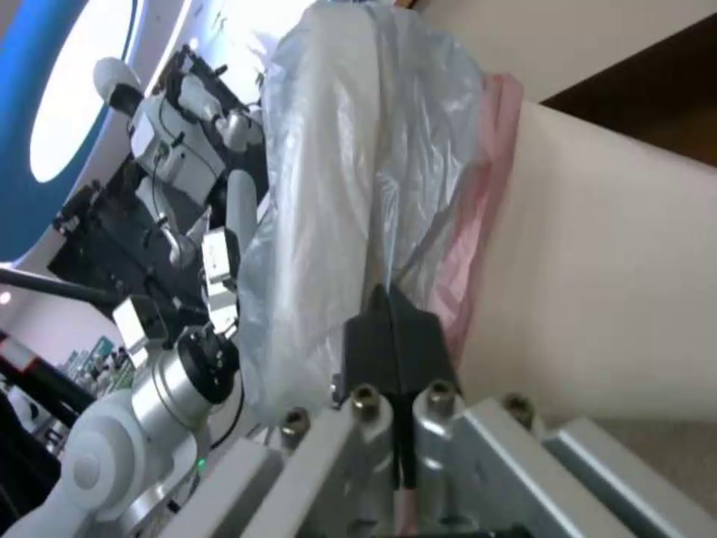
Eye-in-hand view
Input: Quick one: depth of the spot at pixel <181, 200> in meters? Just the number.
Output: 1.69
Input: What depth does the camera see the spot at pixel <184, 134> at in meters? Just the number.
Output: 1.59
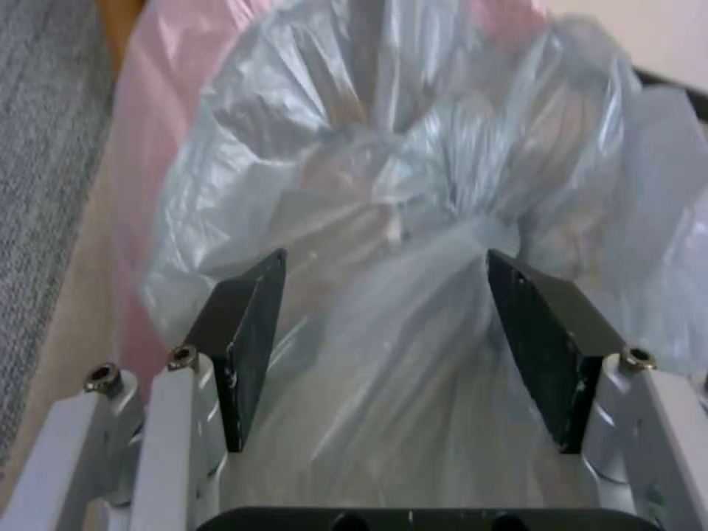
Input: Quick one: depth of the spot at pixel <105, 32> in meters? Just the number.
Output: 0.35
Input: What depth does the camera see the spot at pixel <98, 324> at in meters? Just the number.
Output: 0.35
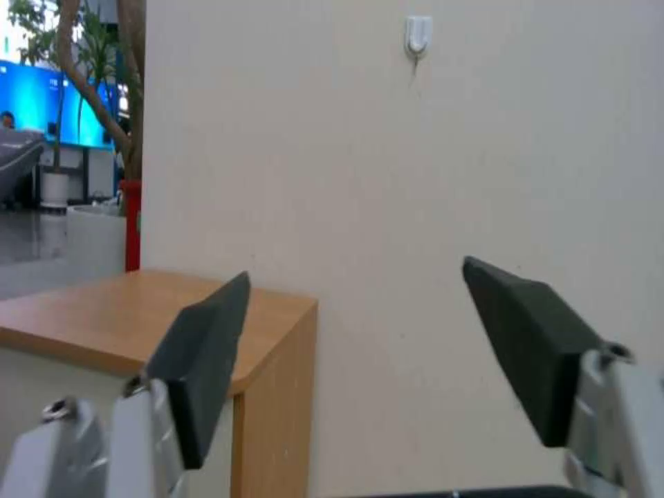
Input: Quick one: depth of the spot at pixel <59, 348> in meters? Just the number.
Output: 0.41
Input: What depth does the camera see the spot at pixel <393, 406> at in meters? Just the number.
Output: 0.69
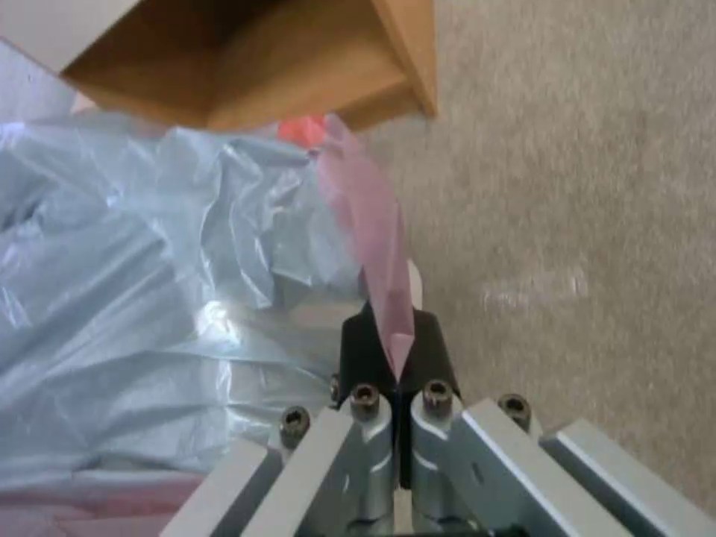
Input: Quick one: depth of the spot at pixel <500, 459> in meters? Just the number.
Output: 0.07
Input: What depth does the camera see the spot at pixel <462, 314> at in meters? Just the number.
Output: 0.42
